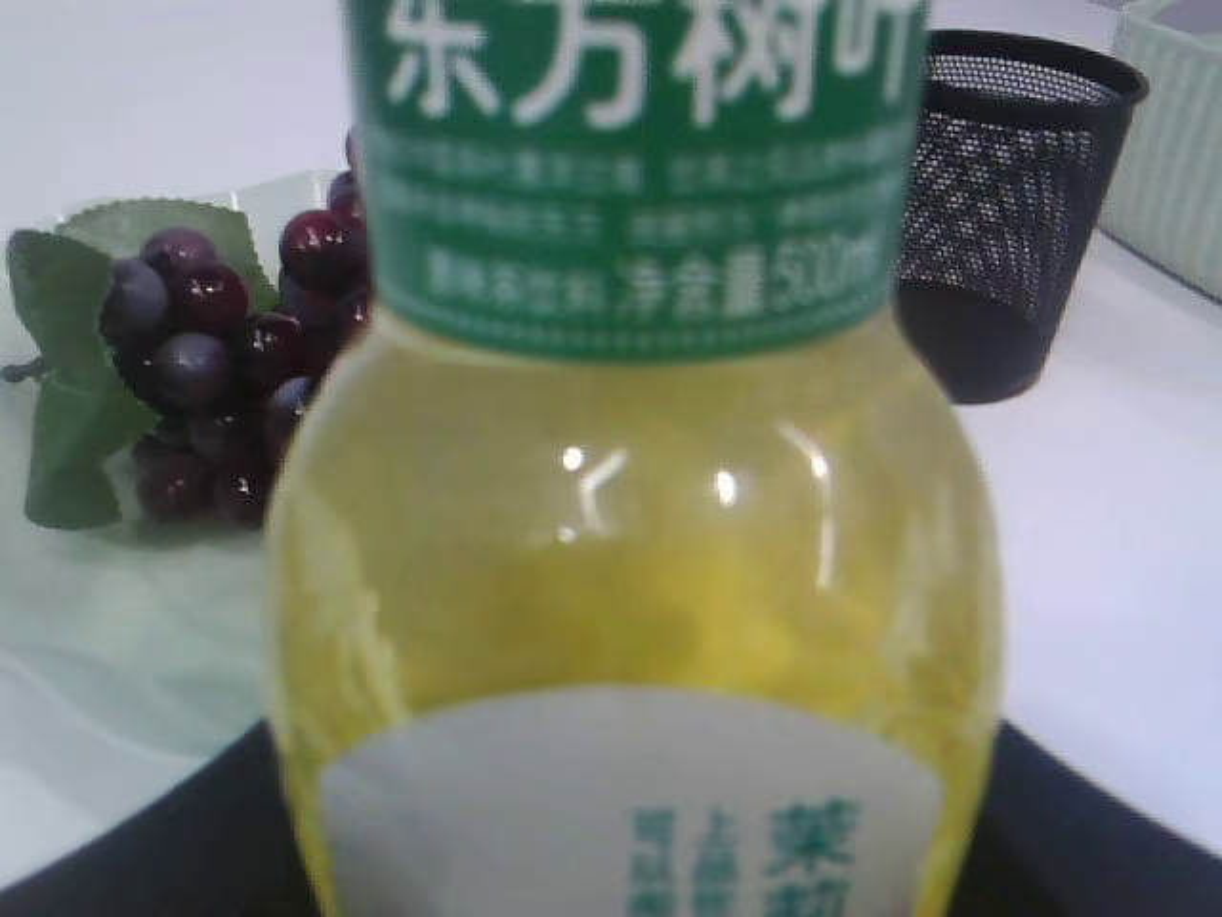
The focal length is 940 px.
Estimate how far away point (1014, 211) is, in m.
0.301
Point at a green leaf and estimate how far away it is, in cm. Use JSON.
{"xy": [73, 478], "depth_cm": 24.0}
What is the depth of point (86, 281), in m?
0.222
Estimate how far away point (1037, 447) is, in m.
0.303
